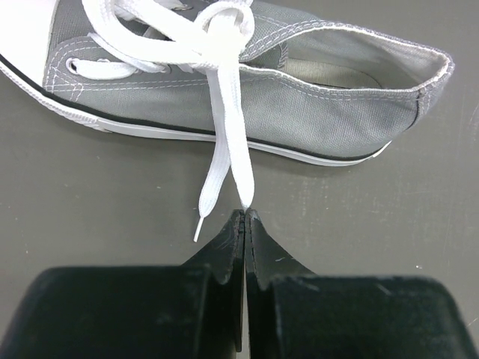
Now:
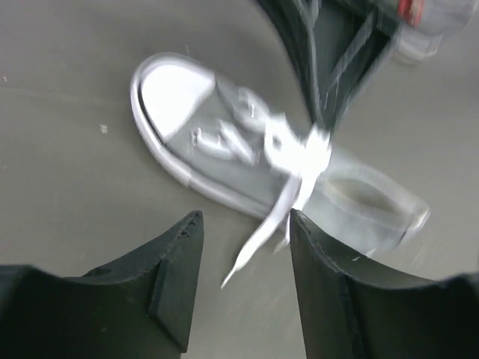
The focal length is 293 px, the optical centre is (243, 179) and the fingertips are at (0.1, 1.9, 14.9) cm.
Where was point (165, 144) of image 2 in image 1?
[48, 96]
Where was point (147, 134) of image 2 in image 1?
[27, 90]
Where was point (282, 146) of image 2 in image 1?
[170, 35]
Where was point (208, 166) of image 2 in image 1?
[112, 102]
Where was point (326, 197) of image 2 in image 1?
[287, 83]
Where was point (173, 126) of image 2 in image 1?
[41, 66]
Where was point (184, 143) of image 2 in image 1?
[68, 85]
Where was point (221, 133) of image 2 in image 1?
[102, 49]
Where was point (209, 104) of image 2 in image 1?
[67, 16]
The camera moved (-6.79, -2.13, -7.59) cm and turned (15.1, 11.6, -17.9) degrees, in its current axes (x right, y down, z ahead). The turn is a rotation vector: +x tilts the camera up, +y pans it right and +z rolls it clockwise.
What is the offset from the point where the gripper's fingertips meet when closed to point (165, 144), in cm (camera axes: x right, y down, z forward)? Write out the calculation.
Match in image 1: (48, 96)
Lens distortion: small
With the camera's turn undone = (48, 96) rotated by (-15.1, -11.6, 17.9) degrees = (-4, 98)
Disparity in x = -4 - 165 = -169 px
Pixels from centre = -4 - 243 = -247 px
Depth = (focal length * move right - pixels from centre * move ahead) / disparity = (293 * (-6.79) - (-247) * (-7.59)) / (-169) = (-1989.47 - 1874.73) / (-169) = -3864.2 / (-169) = 22.9 cm
Right of the camera = (x - centre x) * depth / focal length = (165 - 243) * 22.9 / 293 = -6.1 cm
Down from the camera = (y - centre y) * depth / focal length = (144 - 179) * 22.9 / 293 = -2.7 cm
Offset = (right, down, depth) - fingertips = (-6.1, -2.7, 22.9) - (0.1, 1.9, 14.9) = (-6.2, -4.6, 8.0) cm
Between the fingers? no
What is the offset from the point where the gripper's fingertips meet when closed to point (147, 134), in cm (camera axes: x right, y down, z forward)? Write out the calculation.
Match in image 1: (27, 90)
Lens distortion: small
With the camera's turn undone = (27, 90) rotated by (-15.1, -11.6, 17.9) degrees = (-25, 84)
Disparity in x = -25 - 147 = -172 px
Pixels from centre = -25 - 243 = -268 px
Depth = (focal length * move right - pixels from centre * move ahead) / disparity = (293 * (-6.79) - (-268) * (-7.59)) / (-172) = (-1989.47 - 2034.12) / (-172) = -4023.59 / (-172) = 23.4 cm
Right of the camera = (x - centre x) * depth / focal length = (147 - 243) * 23.4 / 293 = -7.7 cm
Down from the camera = (y - centre y) * depth / focal length = (134 - 179) * 23.4 / 293 = -3.6 cm
Offset = (right, down, depth) - fingertips = (-7.7, -3.6, 23.4) - (0.1, 1.9, 14.9) = (-7.8, -5.5, 8.5) cm
Between the fingers? no
